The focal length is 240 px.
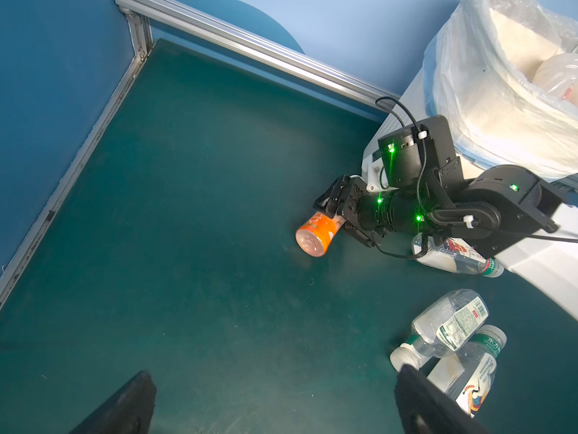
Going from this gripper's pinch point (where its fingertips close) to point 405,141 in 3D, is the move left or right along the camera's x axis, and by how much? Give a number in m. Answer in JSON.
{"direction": "right", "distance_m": 0.124}

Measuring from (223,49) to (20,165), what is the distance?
0.438 metres

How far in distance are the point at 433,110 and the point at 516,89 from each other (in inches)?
3.69

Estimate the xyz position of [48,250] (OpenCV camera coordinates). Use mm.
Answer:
(-337, 44, 315)

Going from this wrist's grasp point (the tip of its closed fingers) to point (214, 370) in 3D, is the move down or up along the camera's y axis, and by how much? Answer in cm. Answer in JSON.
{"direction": "down", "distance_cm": 14.4}

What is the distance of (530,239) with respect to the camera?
21.9 centimetres

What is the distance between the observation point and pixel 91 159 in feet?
1.266

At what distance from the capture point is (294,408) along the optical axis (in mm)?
335

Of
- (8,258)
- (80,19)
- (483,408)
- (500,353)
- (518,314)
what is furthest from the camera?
(518,314)

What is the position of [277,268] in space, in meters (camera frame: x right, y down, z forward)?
(-0.022, 0.085, 0.413)

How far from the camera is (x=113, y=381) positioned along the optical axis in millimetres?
280

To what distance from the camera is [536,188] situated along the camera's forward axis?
9.36 inches

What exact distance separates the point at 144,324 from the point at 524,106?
52.4cm

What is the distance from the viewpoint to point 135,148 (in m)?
0.419

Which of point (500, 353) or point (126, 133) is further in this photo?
point (500, 353)

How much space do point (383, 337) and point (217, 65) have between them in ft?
2.077

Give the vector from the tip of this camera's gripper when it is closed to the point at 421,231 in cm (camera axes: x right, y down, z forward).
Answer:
(14.8, -4.2, 17.9)

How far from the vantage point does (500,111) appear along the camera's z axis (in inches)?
12.18

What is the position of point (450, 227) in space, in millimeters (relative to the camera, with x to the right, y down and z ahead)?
(152, 10, 241)

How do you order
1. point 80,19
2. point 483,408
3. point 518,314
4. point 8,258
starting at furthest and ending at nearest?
point 518,314 > point 483,408 > point 80,19 > point 8,258

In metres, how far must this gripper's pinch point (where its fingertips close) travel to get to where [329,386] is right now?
0.339

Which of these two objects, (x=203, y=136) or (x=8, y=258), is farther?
(x=203, y=136)

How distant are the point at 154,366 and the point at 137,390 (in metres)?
0.292

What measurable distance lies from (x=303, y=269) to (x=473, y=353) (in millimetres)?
307

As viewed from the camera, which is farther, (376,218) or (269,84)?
(269,84)

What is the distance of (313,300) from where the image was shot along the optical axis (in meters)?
0.412

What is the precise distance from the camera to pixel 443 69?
0.363 metres
